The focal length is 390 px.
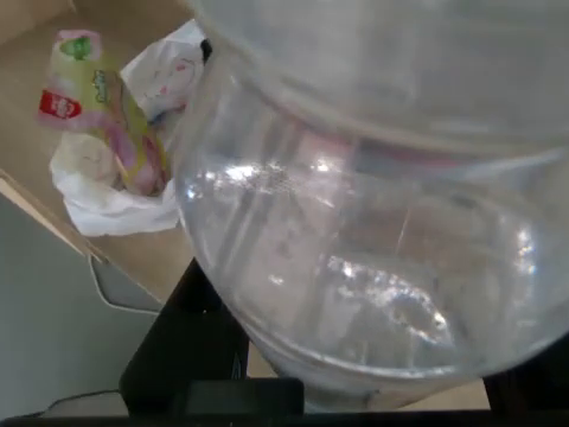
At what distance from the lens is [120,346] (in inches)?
43.15

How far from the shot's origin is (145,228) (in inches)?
20.22

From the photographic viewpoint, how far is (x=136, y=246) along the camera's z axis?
50.8 centimetres

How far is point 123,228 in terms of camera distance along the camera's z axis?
511 mm

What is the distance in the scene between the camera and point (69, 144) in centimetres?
48.9

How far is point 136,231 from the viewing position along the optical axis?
51.6cm

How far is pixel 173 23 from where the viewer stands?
74.4cm
